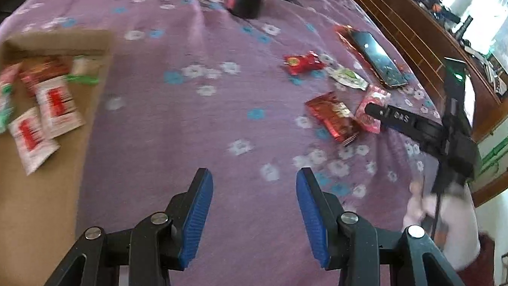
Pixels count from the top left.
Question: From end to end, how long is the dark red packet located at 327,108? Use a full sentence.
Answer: Taking its longest dimension, the dark red packet located at 327,108 measures about 74 millimeters.

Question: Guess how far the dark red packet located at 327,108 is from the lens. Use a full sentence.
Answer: The camera is separated from the dark red packet located at 327,108 by 289 millimeters.

